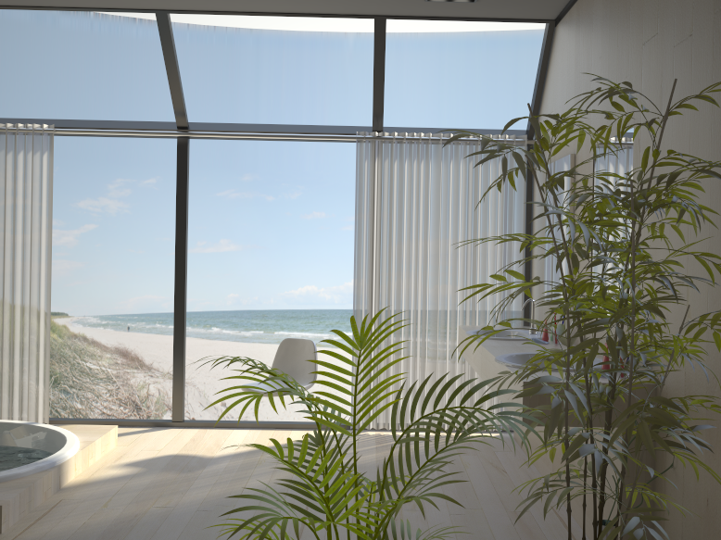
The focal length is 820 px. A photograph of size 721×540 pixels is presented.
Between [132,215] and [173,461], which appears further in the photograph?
[132,215]

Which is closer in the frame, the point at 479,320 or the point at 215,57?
the point at 479,320

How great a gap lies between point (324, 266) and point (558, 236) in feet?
37.4

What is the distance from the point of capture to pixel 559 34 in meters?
5.03

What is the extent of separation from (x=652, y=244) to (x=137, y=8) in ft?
11.5

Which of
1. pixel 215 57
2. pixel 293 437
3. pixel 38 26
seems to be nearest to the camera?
pixel 293 437

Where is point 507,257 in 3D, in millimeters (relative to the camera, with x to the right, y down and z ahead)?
(1033, -91, 5731)

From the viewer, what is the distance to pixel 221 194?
15931 mm

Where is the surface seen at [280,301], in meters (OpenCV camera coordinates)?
(-1.56, 0.61, 16.12)

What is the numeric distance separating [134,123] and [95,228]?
9.97 meters

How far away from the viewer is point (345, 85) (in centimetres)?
1603

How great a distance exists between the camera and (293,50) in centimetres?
1601

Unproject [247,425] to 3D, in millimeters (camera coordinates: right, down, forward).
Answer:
(-793, 1099, 5849)

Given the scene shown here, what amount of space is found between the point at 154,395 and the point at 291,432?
419 inches

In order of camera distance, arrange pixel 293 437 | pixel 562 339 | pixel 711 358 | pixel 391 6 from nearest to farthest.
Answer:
pixel 562 339 → pixel 711 358 → pixel 391 6 → pixel 293 437

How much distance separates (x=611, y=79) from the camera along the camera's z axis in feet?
12.8

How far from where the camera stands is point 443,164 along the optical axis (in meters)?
5.71

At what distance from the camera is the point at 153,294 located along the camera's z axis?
15.7m

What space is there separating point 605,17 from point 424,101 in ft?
39.4

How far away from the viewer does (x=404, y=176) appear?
5666 millimetres

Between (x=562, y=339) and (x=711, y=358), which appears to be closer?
(x=562, y=339)

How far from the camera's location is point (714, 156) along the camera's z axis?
2.70m

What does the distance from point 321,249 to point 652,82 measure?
12.9 metres
